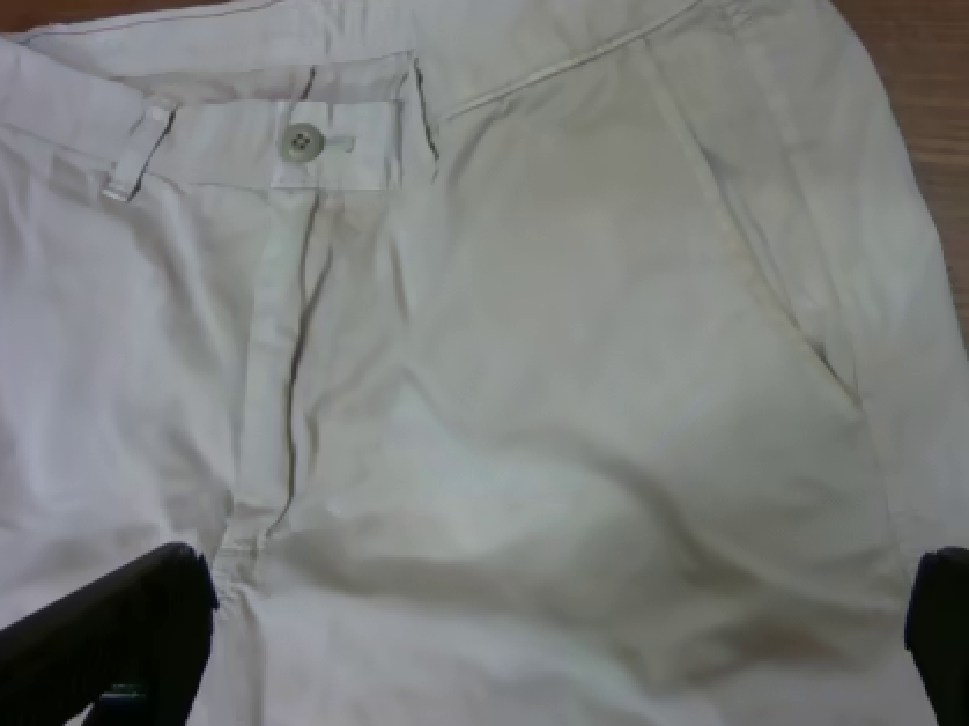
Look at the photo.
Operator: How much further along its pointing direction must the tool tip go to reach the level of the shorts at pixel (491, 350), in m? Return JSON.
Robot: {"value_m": 0.201}
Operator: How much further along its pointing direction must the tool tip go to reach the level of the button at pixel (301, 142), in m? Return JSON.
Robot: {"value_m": 0.276}
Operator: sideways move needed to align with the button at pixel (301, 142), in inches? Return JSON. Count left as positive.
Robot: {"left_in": 4.8}
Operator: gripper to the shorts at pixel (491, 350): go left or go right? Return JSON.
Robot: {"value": "left"}
